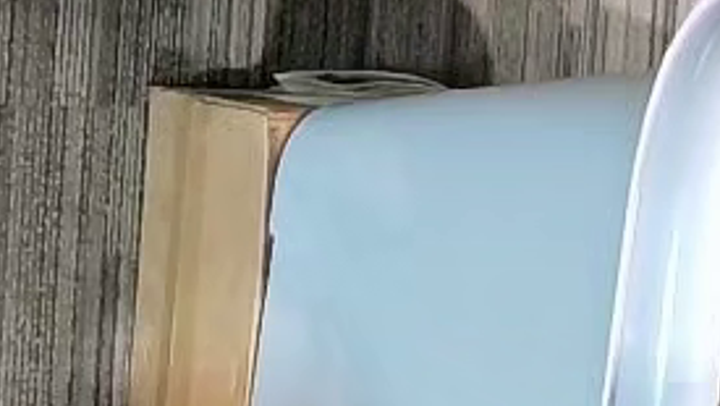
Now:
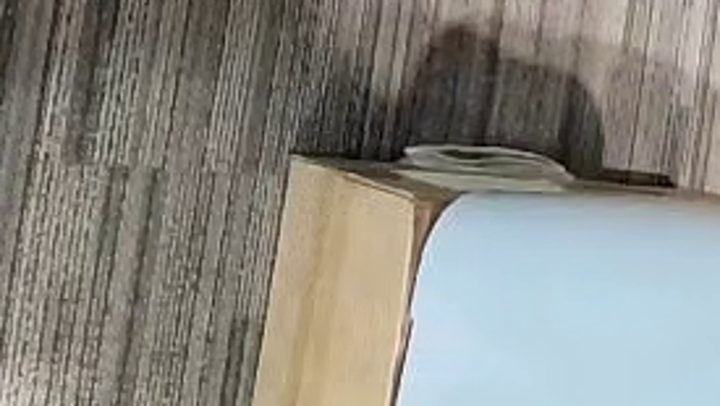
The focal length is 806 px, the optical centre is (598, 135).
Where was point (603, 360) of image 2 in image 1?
[439, 242]
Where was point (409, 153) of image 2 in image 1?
[280, 79]
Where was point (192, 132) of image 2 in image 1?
[35, 64]
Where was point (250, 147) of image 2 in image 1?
[102, 79]
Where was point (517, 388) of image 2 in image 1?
[366, 282]
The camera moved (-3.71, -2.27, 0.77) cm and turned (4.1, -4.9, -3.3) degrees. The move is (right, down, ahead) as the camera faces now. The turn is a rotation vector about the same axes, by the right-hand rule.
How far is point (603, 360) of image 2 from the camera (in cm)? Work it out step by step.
In image 1: (439, 242)
Lens distortion: small
Corrected for the turn = (439, 242) rotated by (-4.1, 4.9, 3.3) degrees = (501, 292)
Disparity in x = 501 − 603 = -102 px
Pixels from centre = 501 − 598 = -97 px
Depth = (focal length × move right − pixels from centre × move ahead) / disparity = (806 × (-3.71) − (-97) × 0.77) / (-102) = (-2990.26 − (-74.69)) / (-102) = -2915.57 / (-102) = 28.6 cm
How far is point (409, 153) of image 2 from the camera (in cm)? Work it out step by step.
In image 1: (280, 79)
Lens distortion: small
Corrected for the turn = (280, 79) rotated by (-4.1, 4.9, 3.3) degrees = (360, 122)
Disparity in x = 360 − 409 = -49 px
Pixels from centre = 360 − 598 = -238 px
Depth = (focal length × move right − pixels from centre × move ahead) / disparity = (806 × (-3.71) − (-238) × 0.77) / (-49) = (-2990.26 − (-183.26)) / (-49) = -2807 / (-49) = 57.3 cm
